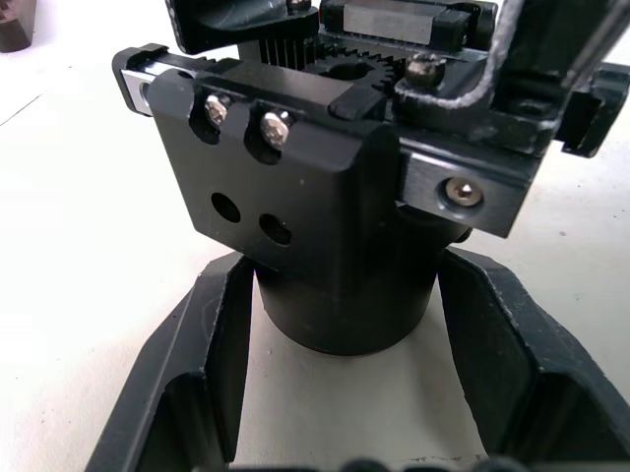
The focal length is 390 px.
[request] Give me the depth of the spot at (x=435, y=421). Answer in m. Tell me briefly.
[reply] Close to 0.085 m.
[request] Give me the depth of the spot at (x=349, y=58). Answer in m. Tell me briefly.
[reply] Close to 0.069 m.
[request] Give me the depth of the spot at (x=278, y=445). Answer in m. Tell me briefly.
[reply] Close to 0.083 m.
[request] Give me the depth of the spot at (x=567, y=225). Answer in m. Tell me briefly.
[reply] Close to 0.121 m.
